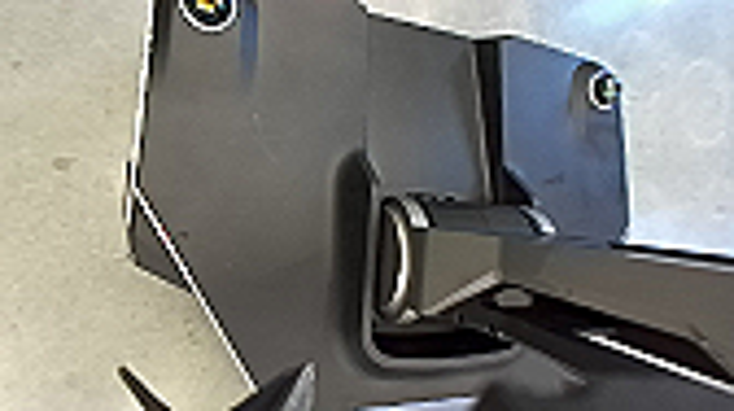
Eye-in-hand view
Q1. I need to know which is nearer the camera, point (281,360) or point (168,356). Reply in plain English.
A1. Of point (281,360) and point (168,356), the one in front from the camera's view is point (281,360).

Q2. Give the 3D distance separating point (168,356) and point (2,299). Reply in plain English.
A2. The distance from point (168,356) to point (2,299) is 9.9 in.

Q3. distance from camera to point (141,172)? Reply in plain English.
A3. The depth of point (141,172) is 14.4 in.

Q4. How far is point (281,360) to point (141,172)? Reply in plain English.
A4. From point (281,360) to point (141,172) it is 8.6 in.

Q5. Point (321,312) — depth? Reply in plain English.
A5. Seen from the camera, point (321,312) lies at a depth of 15.6 in.

